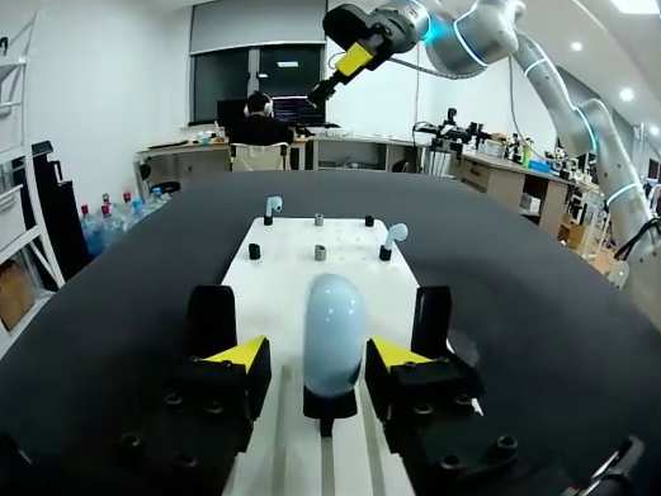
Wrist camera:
the pale blue earbud case depth from viewpoint:
90 mm
required jaw opening for the pale blue earbud case:
23 mm
